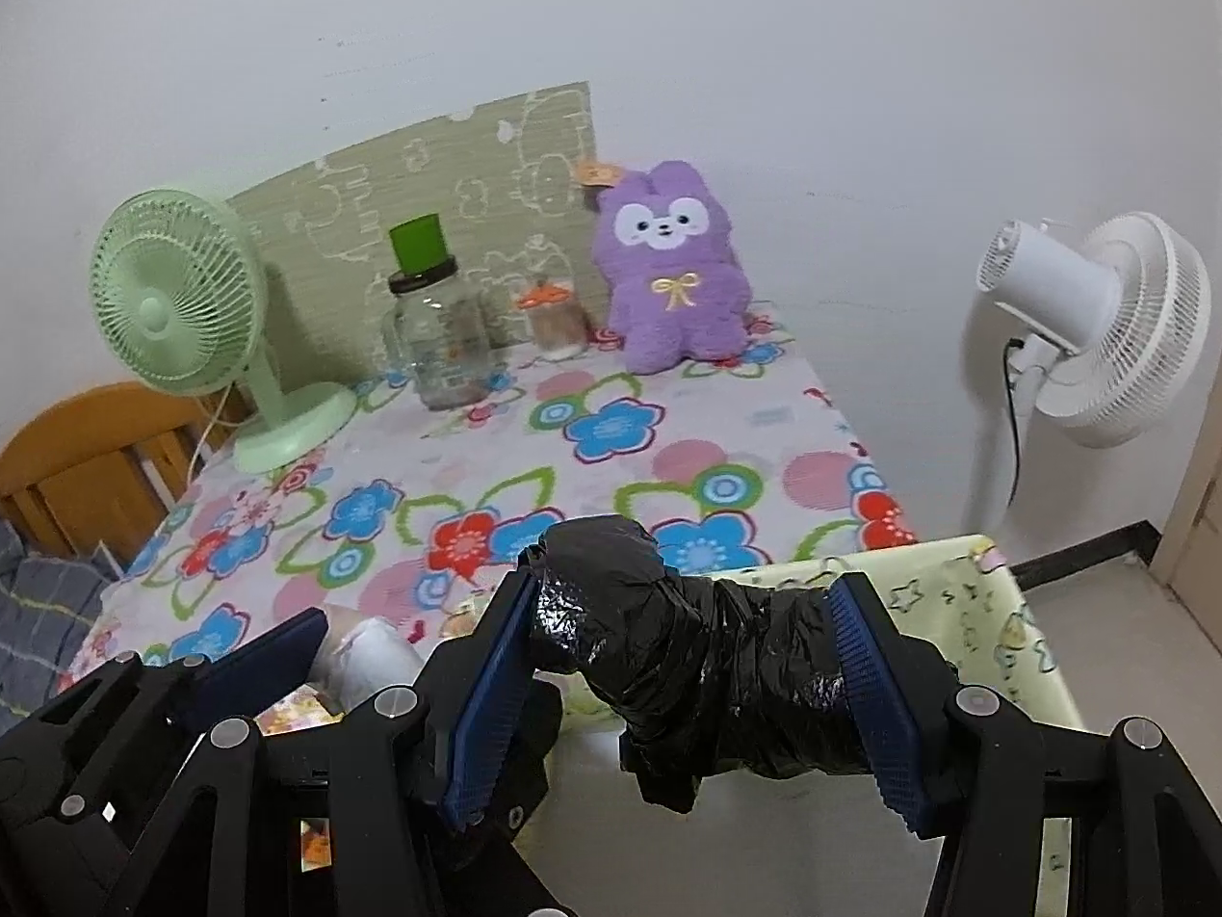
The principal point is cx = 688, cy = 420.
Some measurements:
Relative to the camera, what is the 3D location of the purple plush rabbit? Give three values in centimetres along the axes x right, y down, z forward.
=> (-2.3, -18.0, 53.7)
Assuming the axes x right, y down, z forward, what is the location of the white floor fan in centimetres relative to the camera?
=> (46.3, -13.3, 50.7)
